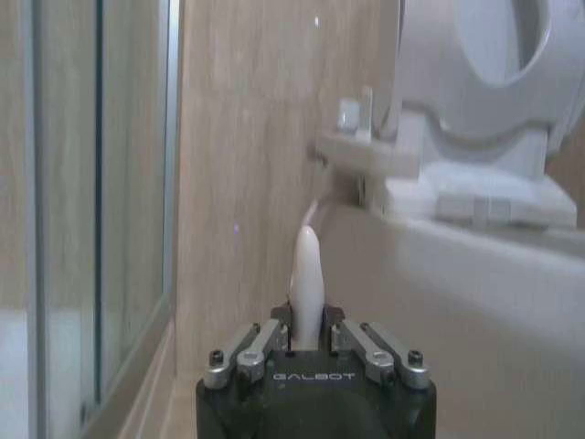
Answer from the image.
Using depth, how far is the spot at (194, 261) from the spot at (525, 296)? Give it in mm. Roughly is fine. Leave out the unit.

688

Compute the depth of the spot at (36, 179) in camera coordinates. Give it in mm. Roughly is fine. Leave out the unit.

301

So how far away from us is the spot at (59, 119) in this picture? Give it in mm. Roughly is fine. Leave out the unit.

324

Between the spot at (36, 179) and the spot at (475, 29), how far is it? Give it in mm. Roughly is fine. Leave out the unit.

718

Is the spot at (475, 29) more in the foreground than the spot at (264, 251)?

yes

Can you tell me which is farther away, the spot at (194, 261) or the spot at (525, 296)?

spot at (194, 261)

Report the depth value at the spot at (377, 344). Give it in mm. Roughly is fine. Leave out the unit.

148

